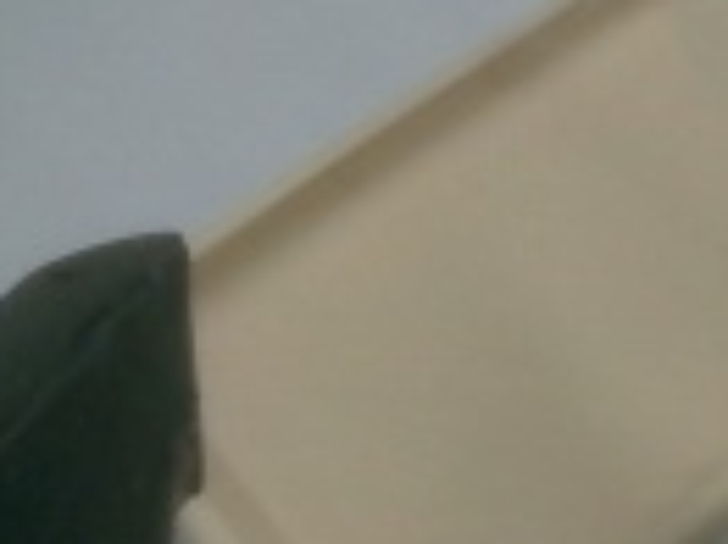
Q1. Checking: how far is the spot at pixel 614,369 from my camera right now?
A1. 17.4 centimetres

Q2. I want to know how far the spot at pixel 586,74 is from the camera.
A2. 20.3 centimetres

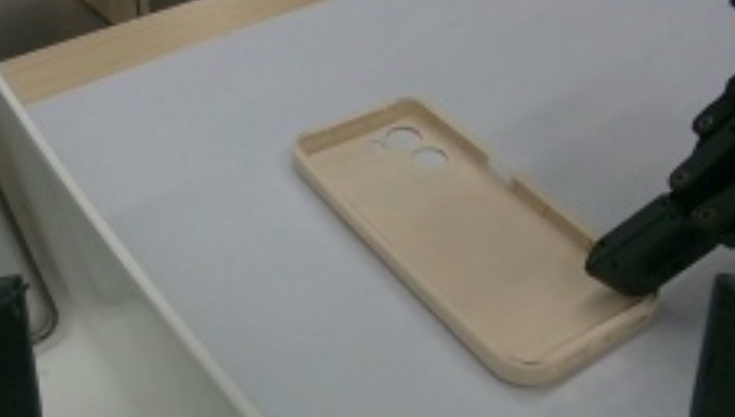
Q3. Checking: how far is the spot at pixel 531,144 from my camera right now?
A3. 37.6 centimetres

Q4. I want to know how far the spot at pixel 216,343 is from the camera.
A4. 26.3 centimetres

